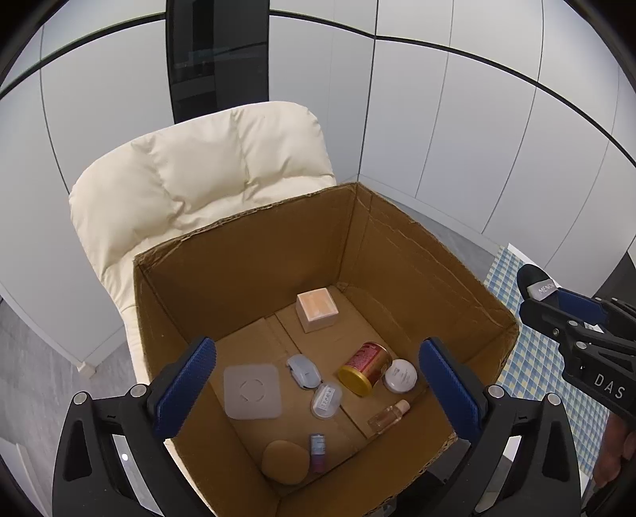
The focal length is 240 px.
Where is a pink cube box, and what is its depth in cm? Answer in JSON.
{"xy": [317, 308], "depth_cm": 37.0}
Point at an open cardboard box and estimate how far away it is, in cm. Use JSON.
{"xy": [429, 255], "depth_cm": 26.5}
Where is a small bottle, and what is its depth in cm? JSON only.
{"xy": [388, 416], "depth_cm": 28.6}
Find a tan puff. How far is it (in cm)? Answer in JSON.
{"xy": [285, 463], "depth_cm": 23.9}
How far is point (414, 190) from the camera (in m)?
1.353
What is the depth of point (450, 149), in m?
1.047
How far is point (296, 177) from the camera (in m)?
0.466
